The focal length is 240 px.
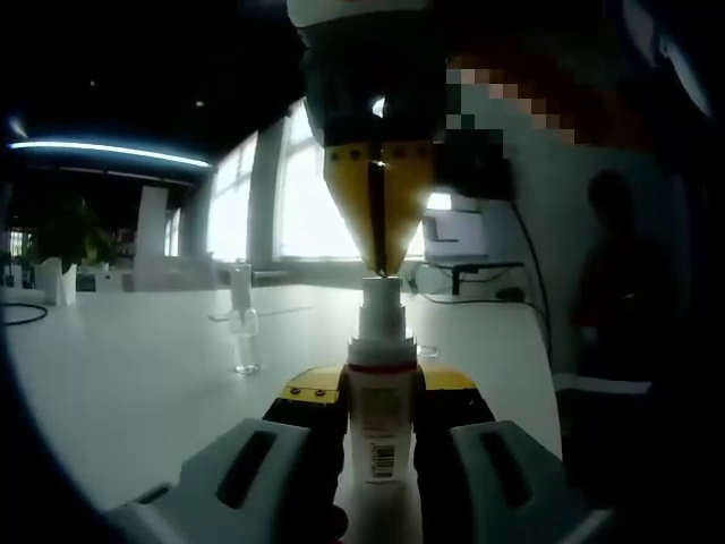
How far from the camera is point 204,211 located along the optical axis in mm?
3360

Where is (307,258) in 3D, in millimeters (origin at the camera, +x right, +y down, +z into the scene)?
(-487, -28, 1880)

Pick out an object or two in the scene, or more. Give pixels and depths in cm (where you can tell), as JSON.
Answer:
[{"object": "white pump bottle", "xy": [378, 425], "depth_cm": 8.8}, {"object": "white table", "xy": [136, 374]}, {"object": "small clear cover", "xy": [244, 340]}]

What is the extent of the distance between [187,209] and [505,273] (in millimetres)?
5544

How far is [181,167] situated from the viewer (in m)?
2.853

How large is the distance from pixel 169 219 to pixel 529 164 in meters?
5.448

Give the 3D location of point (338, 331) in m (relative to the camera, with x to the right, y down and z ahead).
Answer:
(-0.056, 0.125, 0.425)

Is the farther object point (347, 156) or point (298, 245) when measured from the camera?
point (298, 245)

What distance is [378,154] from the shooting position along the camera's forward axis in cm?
8.8

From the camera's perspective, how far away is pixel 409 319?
513 millimetres

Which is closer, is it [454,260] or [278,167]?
[454,260]

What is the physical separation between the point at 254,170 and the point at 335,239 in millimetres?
1608

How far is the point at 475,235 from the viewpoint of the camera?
967 mm

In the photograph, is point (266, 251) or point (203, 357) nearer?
point (203, 357)

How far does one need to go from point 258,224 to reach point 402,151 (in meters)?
2.566

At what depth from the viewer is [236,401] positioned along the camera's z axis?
162mm

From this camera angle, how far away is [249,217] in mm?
2460

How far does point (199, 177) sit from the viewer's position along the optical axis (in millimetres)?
3372
